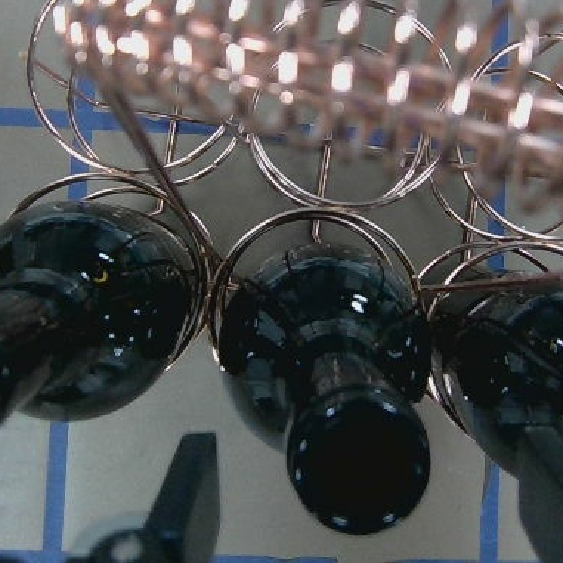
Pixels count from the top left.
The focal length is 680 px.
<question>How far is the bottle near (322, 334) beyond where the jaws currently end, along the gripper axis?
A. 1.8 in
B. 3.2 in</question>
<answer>A.</answer>
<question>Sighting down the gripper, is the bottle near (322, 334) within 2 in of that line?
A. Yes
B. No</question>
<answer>A.</answer>
